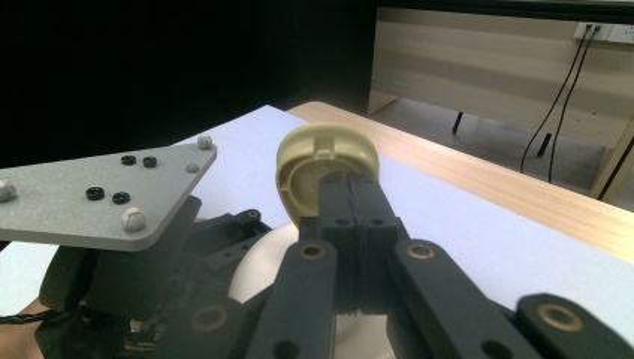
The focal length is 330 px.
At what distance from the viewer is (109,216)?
8.6cm

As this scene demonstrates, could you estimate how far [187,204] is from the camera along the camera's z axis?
0.392 ft

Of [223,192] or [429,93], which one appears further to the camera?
[429,93]

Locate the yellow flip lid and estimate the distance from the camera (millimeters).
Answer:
(326, 169), 106 millimeters

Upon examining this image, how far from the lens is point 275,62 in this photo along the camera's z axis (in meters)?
0.923

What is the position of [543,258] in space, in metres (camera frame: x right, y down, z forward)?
(0.181, 0.063, 0.257)

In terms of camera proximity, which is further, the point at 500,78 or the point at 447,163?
the point at 500,78

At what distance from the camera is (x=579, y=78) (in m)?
1.062

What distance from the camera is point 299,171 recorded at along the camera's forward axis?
10.6cm

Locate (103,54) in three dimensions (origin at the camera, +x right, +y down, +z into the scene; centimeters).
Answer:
(-40.5, -23.8, 61.5)

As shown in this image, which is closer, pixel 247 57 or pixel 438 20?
pixel 247 57

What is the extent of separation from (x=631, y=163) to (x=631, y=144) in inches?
2.79

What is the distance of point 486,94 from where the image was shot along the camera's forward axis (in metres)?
1.284

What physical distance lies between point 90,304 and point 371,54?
1303 millimetres

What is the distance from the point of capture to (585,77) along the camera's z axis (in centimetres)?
104.9

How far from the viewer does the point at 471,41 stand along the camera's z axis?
122.2 centimetres

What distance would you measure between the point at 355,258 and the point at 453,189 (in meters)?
0.288

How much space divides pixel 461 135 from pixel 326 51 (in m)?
0.886
